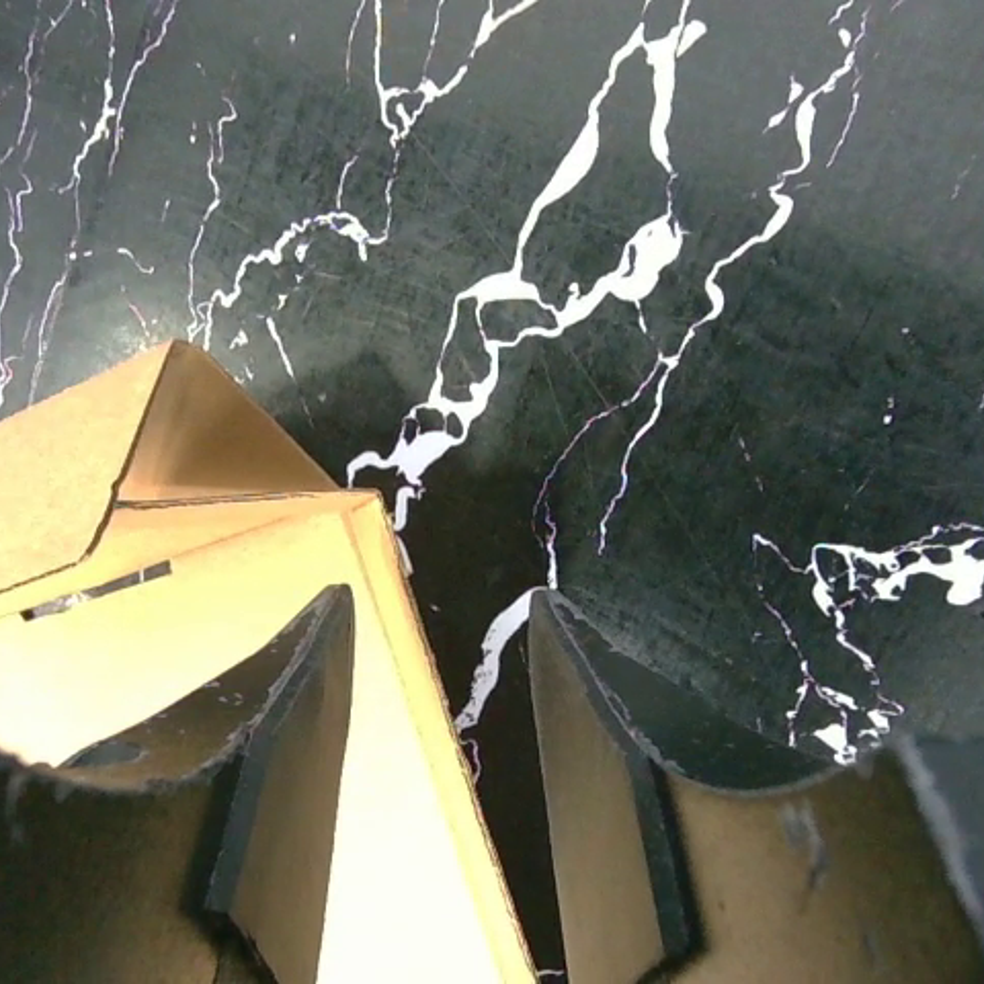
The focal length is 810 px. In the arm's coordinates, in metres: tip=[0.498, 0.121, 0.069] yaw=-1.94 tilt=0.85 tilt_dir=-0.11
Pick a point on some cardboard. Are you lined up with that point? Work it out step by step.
Cardboard: at (146, 466)
Where the gripper would land if lowered vertically: (506, 563)
Error right in the image ≈ -0.053 m
Error up in the image ≈ 0.026 m
Image right, in the arm's axes = (cos(yaw), sin(yaw)) = (cos(-1.94), sin(-1.94)) = (-0.361, -0.933)
Image up, in the arm's axes = (-sin(yaw), cos(yaw)) = (0.933, -0.361)
Move = error right * image right + error up * image up = -0.053 * (-0.361, -0.933) + 0.026 * (0.933, -0.361) = (0.043, 0.040) m
Target = tip + move = (0.498, 0.121) + (0.043, 0.040) = (0.541, 0.161) m
Distance to move = sqrt(0.043^2 + 0.040^2) = 0.059 m
Lined up (within 0.02 m)? 0.059 >= 0.02, so no
